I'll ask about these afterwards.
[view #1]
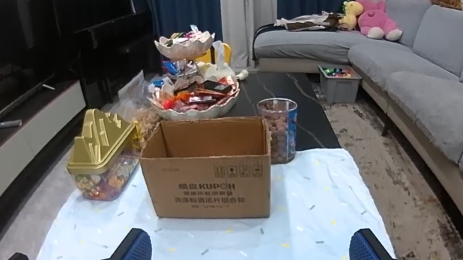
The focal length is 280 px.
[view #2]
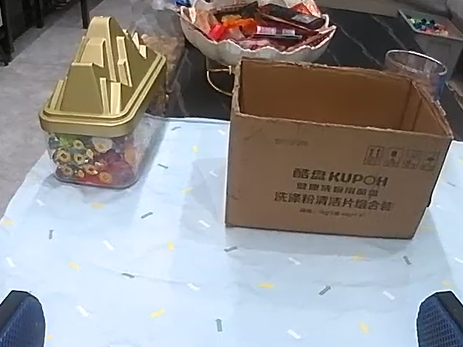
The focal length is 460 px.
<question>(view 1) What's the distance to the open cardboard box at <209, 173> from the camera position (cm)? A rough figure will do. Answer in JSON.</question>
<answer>{"result_cm": 47}</answer>
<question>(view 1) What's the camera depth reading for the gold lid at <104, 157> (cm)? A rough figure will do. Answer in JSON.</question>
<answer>{"result_cm": 55}</answer>
